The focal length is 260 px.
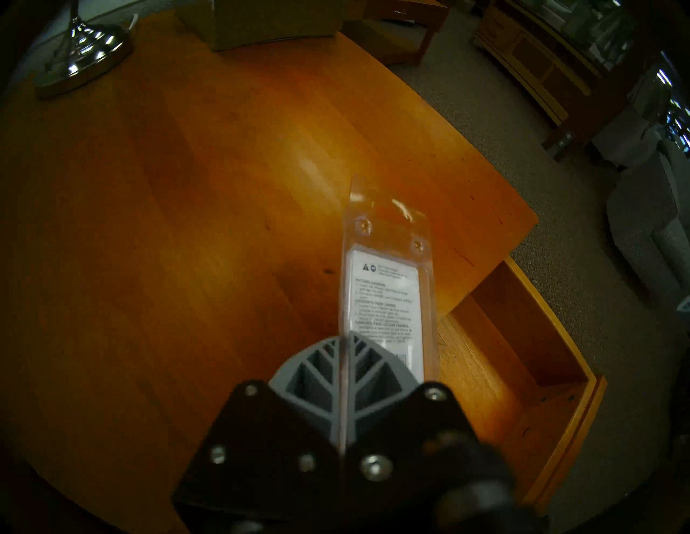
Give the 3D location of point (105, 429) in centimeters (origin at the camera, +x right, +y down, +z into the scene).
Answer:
(-13.5, 9.1, 11.4)

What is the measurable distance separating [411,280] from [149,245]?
0.172 metres

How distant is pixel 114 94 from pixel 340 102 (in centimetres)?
24.5

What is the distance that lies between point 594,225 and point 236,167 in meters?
2.155

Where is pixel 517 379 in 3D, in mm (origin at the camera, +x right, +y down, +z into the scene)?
(221, 142, 306)

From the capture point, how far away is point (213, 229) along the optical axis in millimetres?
180

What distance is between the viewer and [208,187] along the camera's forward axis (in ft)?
0.630

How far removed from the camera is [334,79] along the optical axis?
29.4cm

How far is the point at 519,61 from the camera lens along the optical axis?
190.5 cm

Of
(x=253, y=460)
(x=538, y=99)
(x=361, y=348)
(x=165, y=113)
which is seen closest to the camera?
(x=253, y=460)

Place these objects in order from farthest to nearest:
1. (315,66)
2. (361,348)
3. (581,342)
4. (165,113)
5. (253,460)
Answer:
(581,342) → (315,66) → (165,113) → (361,348) → (253,460)

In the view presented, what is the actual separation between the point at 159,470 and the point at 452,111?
1.924m

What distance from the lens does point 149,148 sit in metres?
0.193

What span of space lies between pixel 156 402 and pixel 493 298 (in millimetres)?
346

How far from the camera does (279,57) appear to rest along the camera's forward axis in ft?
0.953

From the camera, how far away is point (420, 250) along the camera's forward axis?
15.1 centimetres

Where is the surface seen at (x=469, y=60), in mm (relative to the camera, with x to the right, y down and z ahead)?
(1126, -1873, 2023)

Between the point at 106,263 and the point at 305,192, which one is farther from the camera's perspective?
the point at 305,192

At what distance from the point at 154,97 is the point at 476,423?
486mm

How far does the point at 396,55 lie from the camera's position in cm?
152.3

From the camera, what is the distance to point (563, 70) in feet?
5.133

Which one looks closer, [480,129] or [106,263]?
[106,263]

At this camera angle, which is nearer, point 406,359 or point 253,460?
point 253,460
